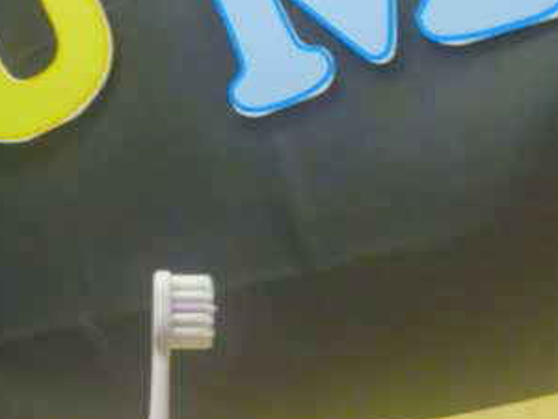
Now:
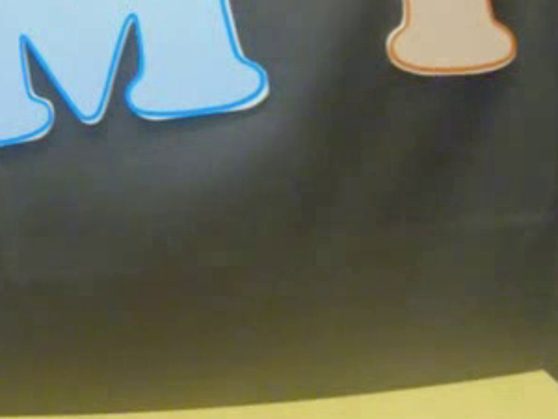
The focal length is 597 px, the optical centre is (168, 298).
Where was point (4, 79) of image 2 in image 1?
[261, 33]
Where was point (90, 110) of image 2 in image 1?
[378, 48]
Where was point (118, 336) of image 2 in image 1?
[466, 319]
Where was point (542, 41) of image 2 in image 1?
out of view
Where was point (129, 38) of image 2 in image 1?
out of view
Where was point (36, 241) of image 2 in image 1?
[348, 216]
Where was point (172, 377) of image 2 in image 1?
[533, 362]
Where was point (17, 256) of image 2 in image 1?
[327, 238]
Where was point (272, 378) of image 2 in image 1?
out of view
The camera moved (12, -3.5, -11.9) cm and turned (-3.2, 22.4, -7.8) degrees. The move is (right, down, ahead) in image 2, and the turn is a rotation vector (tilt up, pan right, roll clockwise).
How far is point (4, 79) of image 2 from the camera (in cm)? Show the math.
Match in image 1: (261, 33)
Lens distortion: too large to triangulate
Depth: about 65.0 cm
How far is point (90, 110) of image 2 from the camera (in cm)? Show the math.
Match in image 1: (378, 48)
Lens distortion: too large to triangulate
Depth: about 63.6 cm
